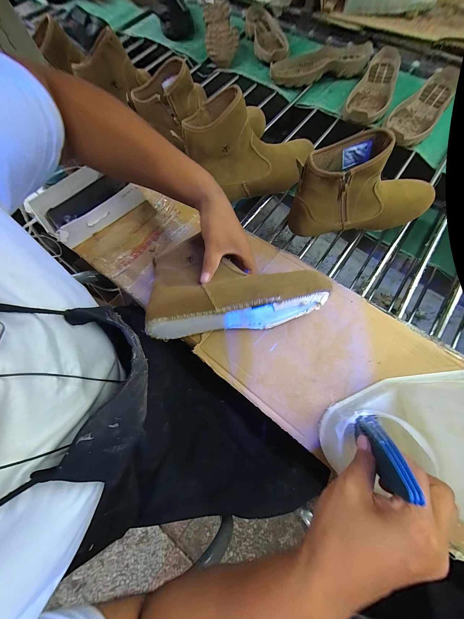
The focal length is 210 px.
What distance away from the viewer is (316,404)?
296 mm

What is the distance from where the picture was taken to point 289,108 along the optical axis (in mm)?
588

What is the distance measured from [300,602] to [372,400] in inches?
7.77

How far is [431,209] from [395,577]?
42.11 inches

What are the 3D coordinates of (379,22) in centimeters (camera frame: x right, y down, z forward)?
(44.1, -85.5, 62.3)

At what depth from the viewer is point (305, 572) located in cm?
15.0

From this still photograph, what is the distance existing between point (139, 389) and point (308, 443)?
0.239 meters

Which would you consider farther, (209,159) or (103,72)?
(103,72)

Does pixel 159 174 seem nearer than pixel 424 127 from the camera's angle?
Yes

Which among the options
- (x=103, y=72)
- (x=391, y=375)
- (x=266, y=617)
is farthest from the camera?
(x=103, y=72)

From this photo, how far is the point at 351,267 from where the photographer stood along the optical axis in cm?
101.3

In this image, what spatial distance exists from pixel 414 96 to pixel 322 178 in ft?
1.714

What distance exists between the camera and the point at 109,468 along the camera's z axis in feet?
0.741

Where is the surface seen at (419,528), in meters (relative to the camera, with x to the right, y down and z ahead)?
(0.131, 0.153, 0.138)

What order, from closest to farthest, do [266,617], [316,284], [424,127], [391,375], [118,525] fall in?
[266,617] → [316,284] → [391,375] → [118,525] → [424,127]

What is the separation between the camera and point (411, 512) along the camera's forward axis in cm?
14.5

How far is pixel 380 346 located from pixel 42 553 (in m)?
0.430

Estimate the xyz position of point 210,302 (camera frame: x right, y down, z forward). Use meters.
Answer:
(-0.027, -0.008, 0.267)

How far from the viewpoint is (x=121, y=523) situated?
0.341 metres

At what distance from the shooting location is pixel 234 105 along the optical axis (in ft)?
1.110

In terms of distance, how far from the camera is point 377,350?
0.314 meters

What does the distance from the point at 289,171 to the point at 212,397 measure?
1.665ft

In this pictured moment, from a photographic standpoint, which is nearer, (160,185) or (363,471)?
(363,471)
